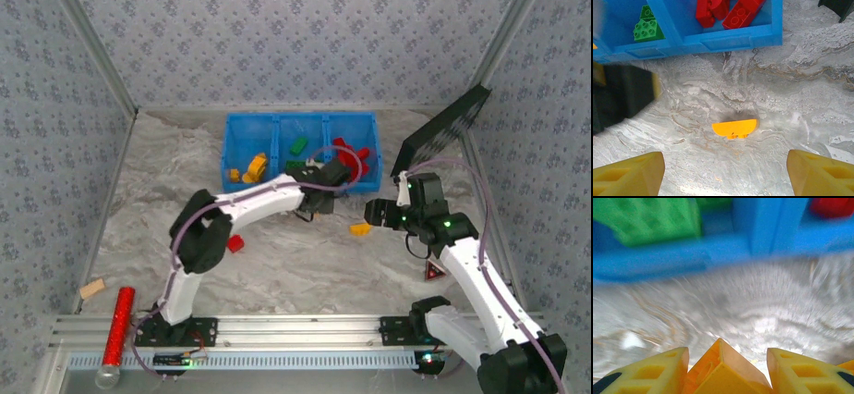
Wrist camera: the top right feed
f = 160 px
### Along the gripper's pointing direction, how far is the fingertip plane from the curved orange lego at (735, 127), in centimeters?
10.8 centimeters.

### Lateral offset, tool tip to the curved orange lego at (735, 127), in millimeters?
Right by 14 millimeters.

